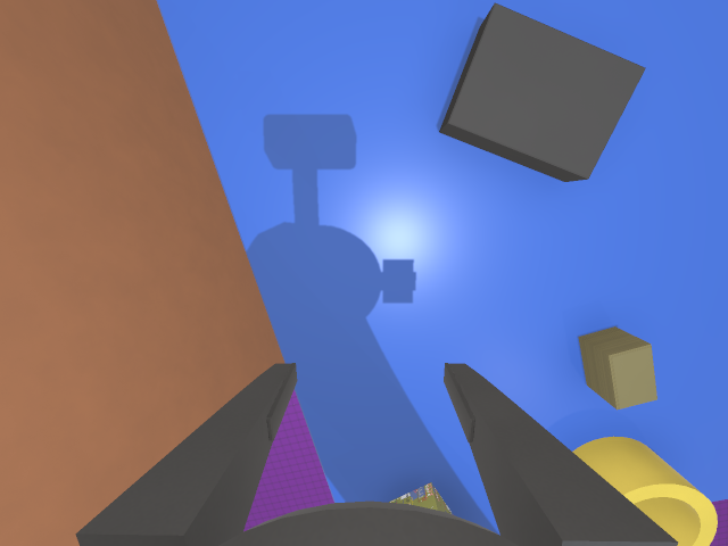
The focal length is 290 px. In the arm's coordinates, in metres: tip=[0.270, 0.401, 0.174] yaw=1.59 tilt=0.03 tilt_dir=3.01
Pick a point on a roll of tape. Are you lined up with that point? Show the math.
Roll of tape: at (652, 481)
Spot straight below the gripper: (369, 294)
Gap right in the image ≈ 0.226 m
Gap up in the image ≈ -0.145 m
Image right, in the arm's axes = (cos(yaw), sin(yaw)) = (cos(1.59), sin(1.59)) = (-0.019, 1.000)
Image up, in the arm's axes = (-sin(yaw), cos(yaw)) = (-1.000, -0.019)
Move = gap right * image right + gap up * image up = 0.226 * (-0.019, 1.000) + (-0.145) * (-1.000, -0.019) = (0.141, 0.229) m
Goal = tip + move = (0.270, 0.401) + (0.141, 0.229) = (0.411, 0.630) m
Length of the move = sqrt(0.141^2 + 0.229^2) = 0.269 m
Lined up (within 0.02 m)? 0.269 >= 0.02, so no
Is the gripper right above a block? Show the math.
Block: at (619, 367)
Spot straight below the gripper: (369, 294)
Gap right in the image ≈ 0.191 m
Gap up in the image ≈ -0.050 m
Image right, in the arm's axes = (cos(yaw), sin(yaw)) = (cos(1.59), sin(1.59)) = (-0.019, 1.000)
Image up, in the arm's axes = (-sin(yaw), cos(yaw)) = (-1.000, -0.019)
Move = gap right * image right + gap up * image up = 0.191 * (-0.019, 1.000) + (-0.050) * (-1.000, -0.019) = (0.046, 0.192) m
Goal = tip + move = (0.270, 0.401) + (0.046, 0.192) = (0.316, 0.593) m
Length of the move = sqrt(0.046^2 + 0.192^2) = 0.197 m
Lined up (within 0.02 m)? 0.197 >= 0.02, so no
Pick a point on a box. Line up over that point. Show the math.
Box: at (539, 96)
Spot straight below the gripper: (369, 294)
Gap right in the image ≈ 0.112 m
Gap up in the image ≈ 0.142 m
Image right, in the arm's axes = (cos(yaw), sin(yaw)) = (cos(1.59), sin(1.59)) = (-0.019, 1.000)
Image up, in the arm's axes = (-sin(yaw), cos(yaw)) = (-1.000, -0.019)
Move = gap right * image right + gap up * image up = 0.112 * (-0.019, 1.000) + 0.142 * (-1.000, -0.019) = (-0.144, 0.109) m
Goal = tip + move = (0.270, 0.401) + (-0.144, 0.109) = (0.126, 0.510) m
Length of the move = sqrt((-0.144)^2 + 0.109^2) = 0.181 m
Lined up already (within 0.02 m)? 0.181 >= 0.02, so no
